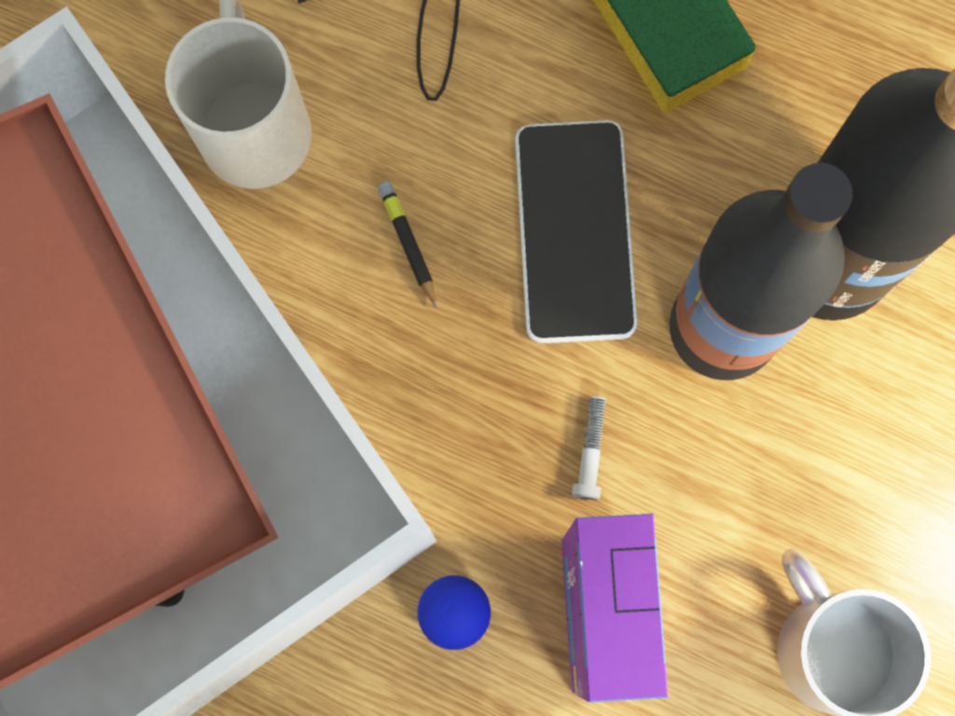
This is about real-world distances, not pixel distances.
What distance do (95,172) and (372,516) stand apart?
310mm

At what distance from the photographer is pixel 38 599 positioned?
882mm

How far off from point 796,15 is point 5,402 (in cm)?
60.1

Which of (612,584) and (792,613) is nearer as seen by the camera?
(612,584)

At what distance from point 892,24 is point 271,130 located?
1.473ft

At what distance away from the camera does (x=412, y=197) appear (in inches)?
40.18

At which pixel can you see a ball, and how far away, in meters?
(453, 612), 0.918 meters

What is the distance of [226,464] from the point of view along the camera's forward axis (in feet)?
3.008

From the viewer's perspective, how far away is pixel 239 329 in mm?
1001

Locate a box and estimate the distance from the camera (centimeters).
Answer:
(614, 609), 78.9 centimeters

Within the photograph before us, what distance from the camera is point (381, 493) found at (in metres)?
0.978

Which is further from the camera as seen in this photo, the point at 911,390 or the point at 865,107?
the point at 911,390

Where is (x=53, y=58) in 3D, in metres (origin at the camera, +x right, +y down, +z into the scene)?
(-0.275, -0.194, 0.949)

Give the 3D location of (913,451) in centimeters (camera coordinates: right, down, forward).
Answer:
(29.2, 6.3, 98.2)

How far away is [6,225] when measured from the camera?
0.883 m

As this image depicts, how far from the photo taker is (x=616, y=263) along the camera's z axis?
1001 mm

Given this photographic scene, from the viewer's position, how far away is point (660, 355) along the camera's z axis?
997mm

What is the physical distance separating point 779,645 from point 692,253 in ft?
0.886

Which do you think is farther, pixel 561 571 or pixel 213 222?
pixel 561 571
